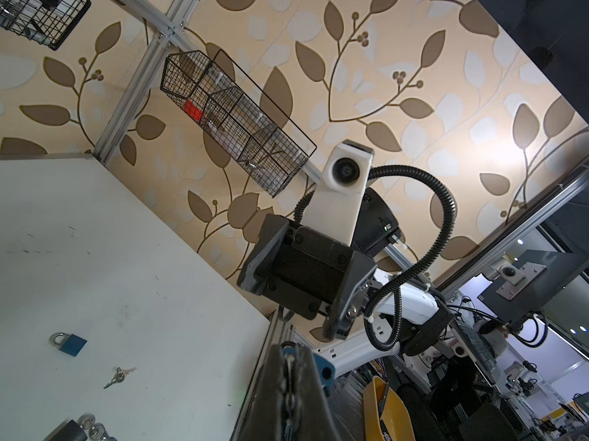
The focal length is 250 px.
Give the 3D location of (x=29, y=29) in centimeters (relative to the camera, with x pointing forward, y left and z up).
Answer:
(30.9, 33.4, 22.6)

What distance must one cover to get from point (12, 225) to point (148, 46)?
0.51 m

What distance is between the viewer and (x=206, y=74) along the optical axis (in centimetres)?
66.3

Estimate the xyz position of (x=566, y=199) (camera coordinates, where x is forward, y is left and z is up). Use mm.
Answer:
(621, -676, 50)

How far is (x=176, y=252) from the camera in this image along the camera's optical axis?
2.268 ft

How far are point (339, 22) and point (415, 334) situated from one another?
2.291 feet

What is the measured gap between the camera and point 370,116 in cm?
66.5

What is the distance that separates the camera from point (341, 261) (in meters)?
0.21

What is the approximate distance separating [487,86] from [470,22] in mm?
145

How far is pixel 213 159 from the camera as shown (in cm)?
75.3

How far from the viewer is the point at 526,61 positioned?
592 millimetres

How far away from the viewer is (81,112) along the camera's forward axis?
637 mm

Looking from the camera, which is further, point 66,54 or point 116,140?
point 116,140

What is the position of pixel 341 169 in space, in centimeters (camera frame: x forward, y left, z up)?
(20.6, -3.9, 4.0)

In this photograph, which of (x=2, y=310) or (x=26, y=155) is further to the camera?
(x=26, y=155)

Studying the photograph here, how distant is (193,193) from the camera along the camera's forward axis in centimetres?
78.7

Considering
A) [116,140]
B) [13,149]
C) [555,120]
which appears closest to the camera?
[13,149]

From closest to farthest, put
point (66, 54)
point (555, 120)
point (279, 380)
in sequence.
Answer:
point (279, 380) < point (66, 54) < point (555, 120)

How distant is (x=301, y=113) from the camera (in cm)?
68.6

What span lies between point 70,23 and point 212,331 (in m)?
0.57

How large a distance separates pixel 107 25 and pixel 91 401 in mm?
693

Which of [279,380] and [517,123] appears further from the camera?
[517,123]

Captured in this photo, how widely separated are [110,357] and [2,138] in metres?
0.51
